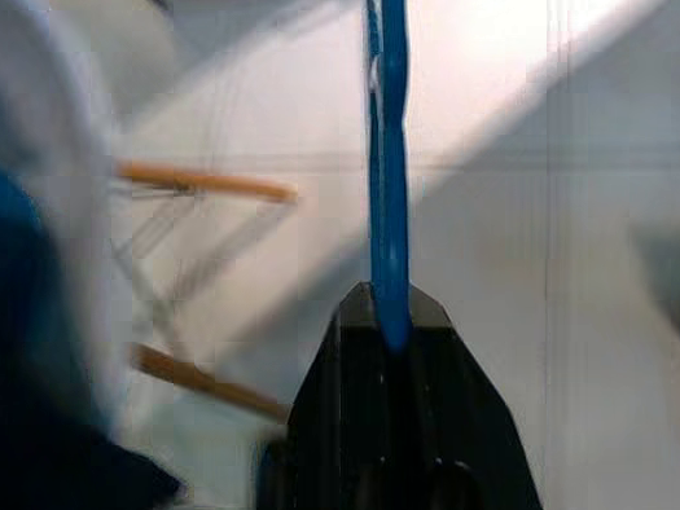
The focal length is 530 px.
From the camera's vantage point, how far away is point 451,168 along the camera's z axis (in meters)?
0.788

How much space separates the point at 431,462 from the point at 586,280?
697 millimetres

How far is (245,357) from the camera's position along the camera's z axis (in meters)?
0.829

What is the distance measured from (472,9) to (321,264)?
1.575ft

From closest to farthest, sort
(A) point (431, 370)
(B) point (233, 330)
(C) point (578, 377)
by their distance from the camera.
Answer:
(A) point (431, 370)
(C) point (578, 377)
(B) point (233, 330)

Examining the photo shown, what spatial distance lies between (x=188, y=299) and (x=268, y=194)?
222 mm

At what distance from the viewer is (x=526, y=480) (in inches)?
2.60

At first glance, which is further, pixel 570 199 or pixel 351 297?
pixel 570 199

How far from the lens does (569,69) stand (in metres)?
0.771

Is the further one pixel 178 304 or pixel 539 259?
pixel 178 304

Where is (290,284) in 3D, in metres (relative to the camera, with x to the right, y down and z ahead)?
(-0.078, 0.044, 0.834)

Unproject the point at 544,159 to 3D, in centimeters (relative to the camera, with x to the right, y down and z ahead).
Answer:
(29.0, -13.6, 74.9)

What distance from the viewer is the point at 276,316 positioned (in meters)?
0.829

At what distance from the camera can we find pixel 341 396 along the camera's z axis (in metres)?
0.071

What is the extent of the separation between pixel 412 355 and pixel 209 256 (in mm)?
859

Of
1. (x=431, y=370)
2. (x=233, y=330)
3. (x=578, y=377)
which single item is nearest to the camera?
(x=431, y=370)

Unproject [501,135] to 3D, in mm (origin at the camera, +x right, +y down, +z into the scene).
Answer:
(238, -178, 777)

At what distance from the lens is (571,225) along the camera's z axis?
71.5 centimetres

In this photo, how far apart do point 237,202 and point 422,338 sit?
86.4cm

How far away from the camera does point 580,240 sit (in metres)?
0.707

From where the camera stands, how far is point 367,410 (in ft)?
0.228

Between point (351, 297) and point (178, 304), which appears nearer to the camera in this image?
point (351, 297)
